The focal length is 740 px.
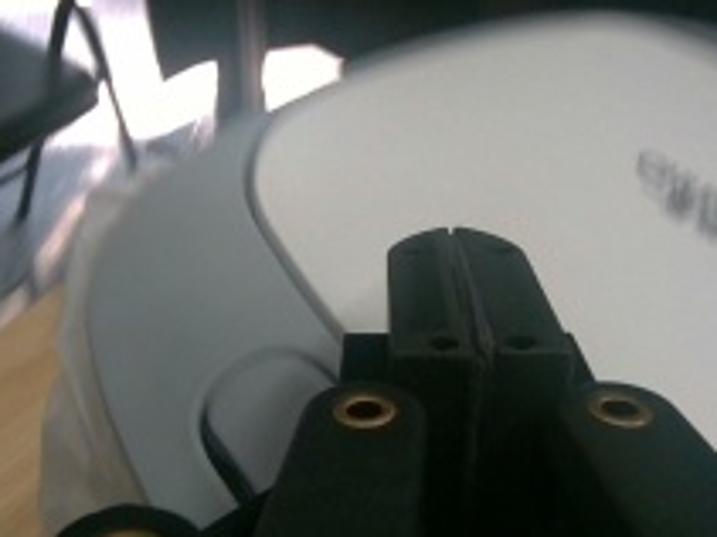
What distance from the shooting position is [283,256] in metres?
0.136

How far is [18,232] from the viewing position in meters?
1.371

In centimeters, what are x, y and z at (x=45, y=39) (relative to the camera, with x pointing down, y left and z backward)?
(-32.1, 43.6, -104.2)

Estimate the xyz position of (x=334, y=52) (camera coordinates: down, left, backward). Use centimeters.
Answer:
(-46.2, 4.9, -158.5)

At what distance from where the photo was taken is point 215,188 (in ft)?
0.479

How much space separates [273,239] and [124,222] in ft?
0.097

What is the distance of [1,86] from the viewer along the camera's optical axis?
0.946 meters

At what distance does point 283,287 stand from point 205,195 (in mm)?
30

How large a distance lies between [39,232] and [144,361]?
137.6 centimetres

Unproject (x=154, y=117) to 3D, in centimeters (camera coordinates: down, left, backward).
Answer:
(-33.4, 44.8, -164.3)

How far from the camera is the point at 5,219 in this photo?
1.394 metres

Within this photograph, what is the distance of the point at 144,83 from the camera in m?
1.742

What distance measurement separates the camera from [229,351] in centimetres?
11.7

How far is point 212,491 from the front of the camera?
91mm

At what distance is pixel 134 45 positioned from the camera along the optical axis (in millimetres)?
1864
